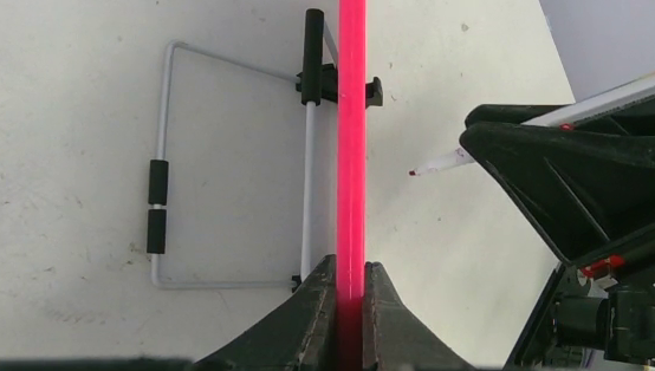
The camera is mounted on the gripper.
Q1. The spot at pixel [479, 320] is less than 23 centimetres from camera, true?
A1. nope

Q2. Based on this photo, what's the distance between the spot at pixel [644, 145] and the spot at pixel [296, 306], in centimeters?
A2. 16.2 centimetres

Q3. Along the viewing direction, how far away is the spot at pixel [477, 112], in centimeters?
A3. 23.5 centimetres

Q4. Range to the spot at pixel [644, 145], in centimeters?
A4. 19.1 centimetres

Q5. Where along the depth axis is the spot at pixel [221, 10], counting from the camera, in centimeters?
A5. 35.5 centimetres

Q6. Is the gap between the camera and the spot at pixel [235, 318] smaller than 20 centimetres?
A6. nope

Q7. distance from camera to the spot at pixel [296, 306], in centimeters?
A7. 10.5 centimetres

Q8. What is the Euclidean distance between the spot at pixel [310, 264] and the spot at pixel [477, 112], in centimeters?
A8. 19.1 centimetres

